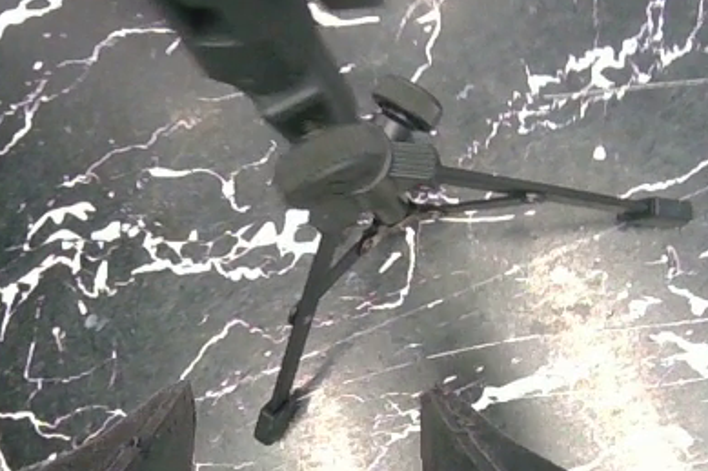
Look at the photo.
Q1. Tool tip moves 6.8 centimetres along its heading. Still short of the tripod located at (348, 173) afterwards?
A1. No.

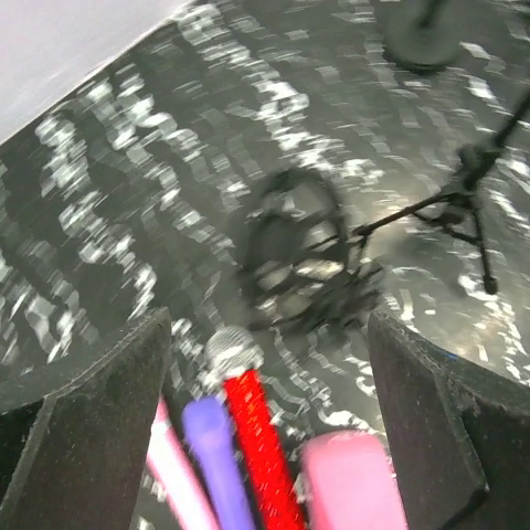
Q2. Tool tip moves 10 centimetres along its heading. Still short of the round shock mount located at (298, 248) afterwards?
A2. Yes.

